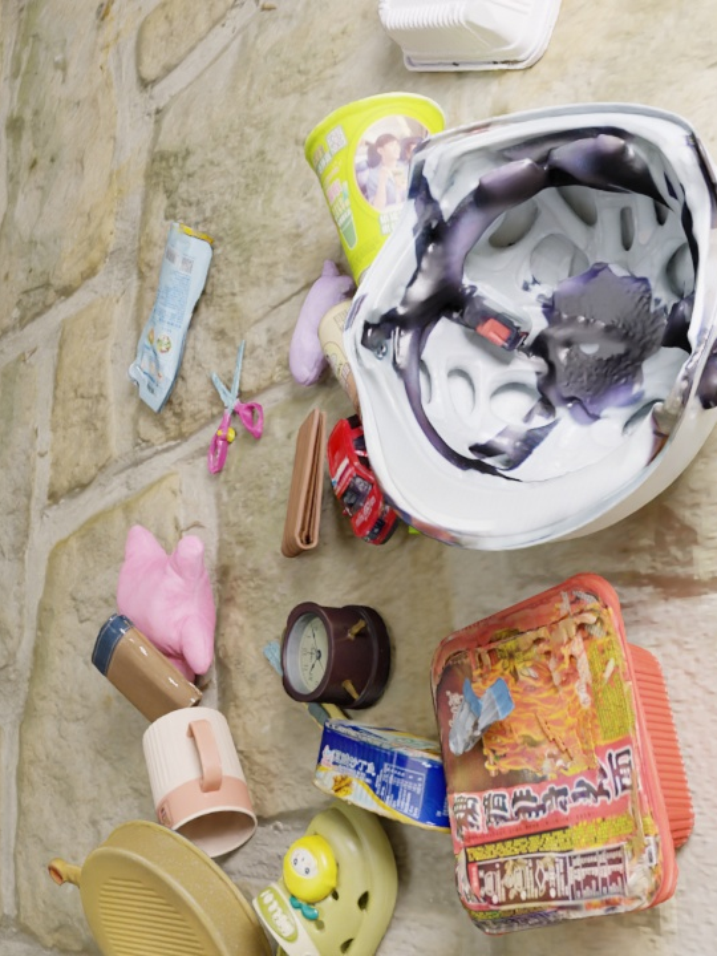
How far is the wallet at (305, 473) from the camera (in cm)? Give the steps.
Opposite edges: (316, 408), (297, 556)
Real span ≈ 12.4 cm
Apparent span = √((316 - 297)² + (556 - 408)²) = 149 px
Focal length ≈ 1220 px
Depth = focal length × real span / apparent span = 1220 × 12.4 / 149 = 101.5 cm
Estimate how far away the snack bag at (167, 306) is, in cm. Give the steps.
Opposite edges: (197, 231), (146, 405)
Real span ≈ 19.1 cm
Apparent span = √((197 - 146)² + (405 - 231)²) = 181 px
Depth = focal length × real span / apparent span = 1220 × 19.1 / 181 = 128.7 cm
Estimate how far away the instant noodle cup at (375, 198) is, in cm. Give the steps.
Opposite edges: (437, 103), (350, 275)
Real span ≈ 14.6 cm
Apparent span = √((437 - 350)² + (275 - 103)²) = 193 px
Depth = focal length × real span / apparent span = 1220 × 14.6 / 193 = 92.3 cm
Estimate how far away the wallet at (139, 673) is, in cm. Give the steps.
Opposite edges: (107, 619), (194, 706)
Real span ≈ 11.4 cm
Apparent span = √((194 - 107)² + (706 - 619)²) = 123 px
Depth = focal length × real span / apparent span = 1220 × 11.4 / 123 = 113.1 cm
